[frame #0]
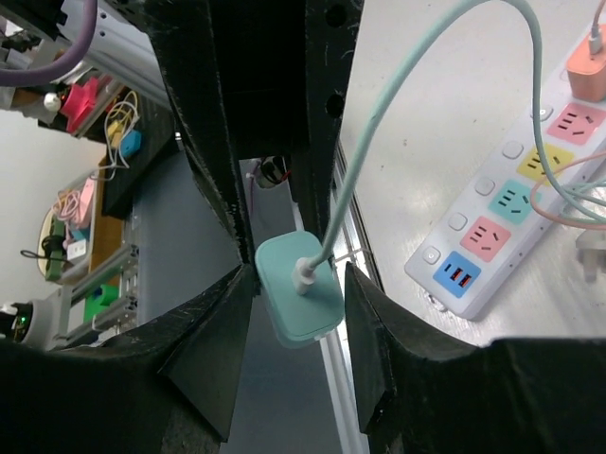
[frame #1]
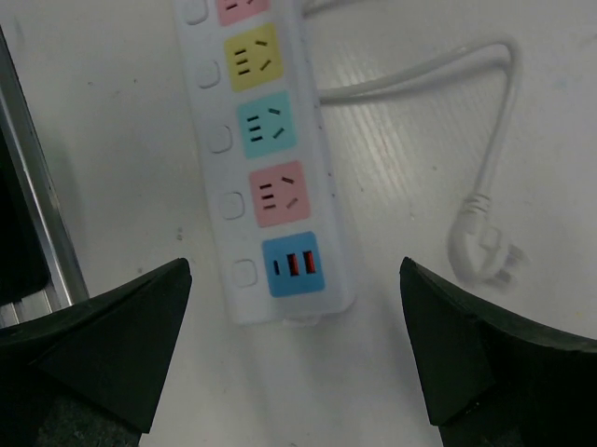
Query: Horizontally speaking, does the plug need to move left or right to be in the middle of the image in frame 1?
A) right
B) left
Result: B
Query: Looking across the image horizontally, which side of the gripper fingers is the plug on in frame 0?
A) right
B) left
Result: A
